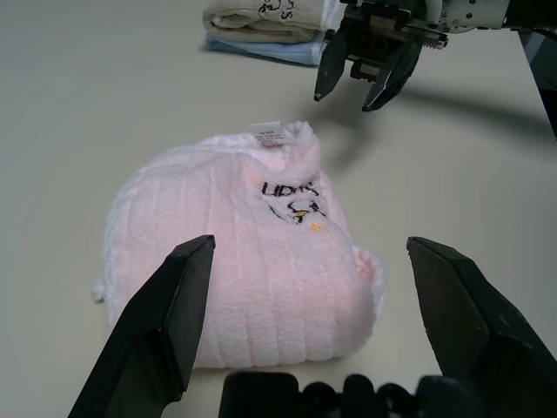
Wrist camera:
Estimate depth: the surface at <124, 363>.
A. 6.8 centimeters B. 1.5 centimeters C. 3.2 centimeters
A. 6.8 centimeters
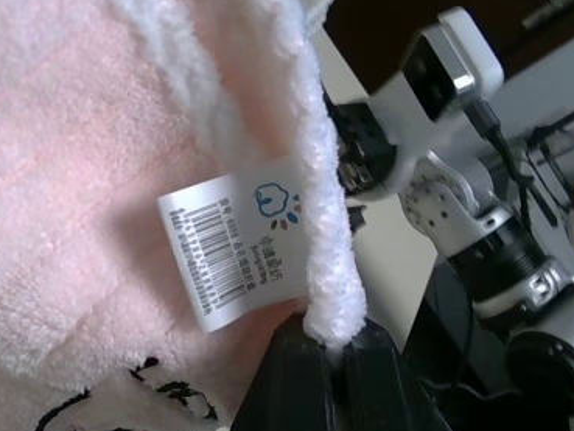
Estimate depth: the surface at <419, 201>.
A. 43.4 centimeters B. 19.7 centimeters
A. 43.4 centimeters
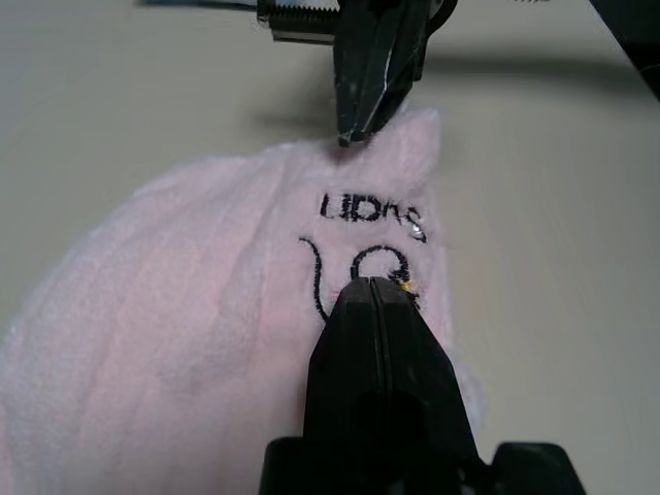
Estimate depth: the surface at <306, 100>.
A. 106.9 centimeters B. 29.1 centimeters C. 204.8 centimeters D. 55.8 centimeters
B. 29.1 centimeters
